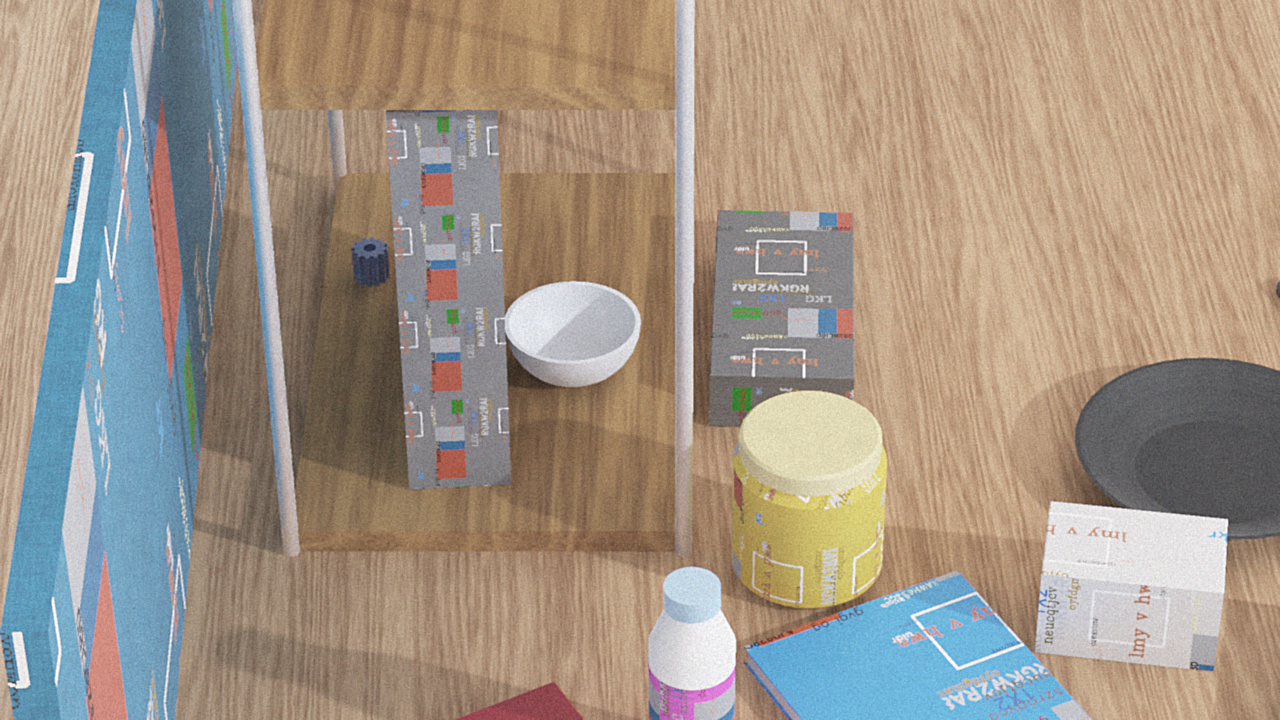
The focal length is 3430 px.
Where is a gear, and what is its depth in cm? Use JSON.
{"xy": [370, 262], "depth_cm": 218.3}
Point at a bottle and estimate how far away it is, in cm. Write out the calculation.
Pixel: (691, 651)
Edge pixels: (648, 643), (734, 643)
Size in pixels = 734 - 648 = 86 px
Actual size ≈ 4.5 cm
Distance from the camera = focal length · actual size / size in pixels = 3430 · 4.5 / 86 = 179.5 cm
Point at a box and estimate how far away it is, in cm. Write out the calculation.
Pixel: (780, 309)
Edge pixels: (712, 318), (853, 318)
Size in pixels = 853 - 712 = 141 px
Actual size ≈ 8.7 cm
Distance from the camera = focal length · actual size / size in pixels = 3430 · 8.7 / 141 = 211.6 cm
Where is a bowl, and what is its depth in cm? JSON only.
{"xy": [572, 332], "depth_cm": 214.1}
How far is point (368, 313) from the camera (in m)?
2.171
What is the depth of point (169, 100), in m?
1.972
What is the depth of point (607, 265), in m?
2.210
